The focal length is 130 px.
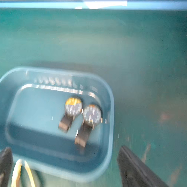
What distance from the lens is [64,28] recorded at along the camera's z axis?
0.38m

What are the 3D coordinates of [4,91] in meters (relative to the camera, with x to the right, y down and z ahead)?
(-0.203, -0.004, 0.247)

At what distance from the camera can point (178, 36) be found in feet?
1.26

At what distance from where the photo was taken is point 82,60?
1.132ft

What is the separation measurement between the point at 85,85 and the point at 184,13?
349mm

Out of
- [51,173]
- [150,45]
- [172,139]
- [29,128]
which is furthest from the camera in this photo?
[150,45]

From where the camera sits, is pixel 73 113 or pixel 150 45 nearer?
pixel 73 113

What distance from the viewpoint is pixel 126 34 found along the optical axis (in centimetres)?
38.1

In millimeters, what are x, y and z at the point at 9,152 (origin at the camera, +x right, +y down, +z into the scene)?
(-62, 41, 82)

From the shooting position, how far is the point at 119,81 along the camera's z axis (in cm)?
32.9

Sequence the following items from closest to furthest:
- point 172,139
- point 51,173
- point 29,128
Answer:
point 51,173 < point 29,128 < point 172,139

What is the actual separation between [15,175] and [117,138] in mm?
217

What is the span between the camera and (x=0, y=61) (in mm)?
329

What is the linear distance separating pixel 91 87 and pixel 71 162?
14.8 centimetres

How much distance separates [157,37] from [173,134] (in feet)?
0.75

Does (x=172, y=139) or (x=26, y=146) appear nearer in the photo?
(x=26, y=146)

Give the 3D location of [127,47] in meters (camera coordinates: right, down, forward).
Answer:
(0.086, -0.117, 0.366)

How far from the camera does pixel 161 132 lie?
0.30 metres

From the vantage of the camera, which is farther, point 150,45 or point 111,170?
point 150,45

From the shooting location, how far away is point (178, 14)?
41.1 cm

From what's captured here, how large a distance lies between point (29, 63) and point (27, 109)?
13.5cm

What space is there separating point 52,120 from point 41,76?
0.10m

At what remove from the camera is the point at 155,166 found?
0.898ft
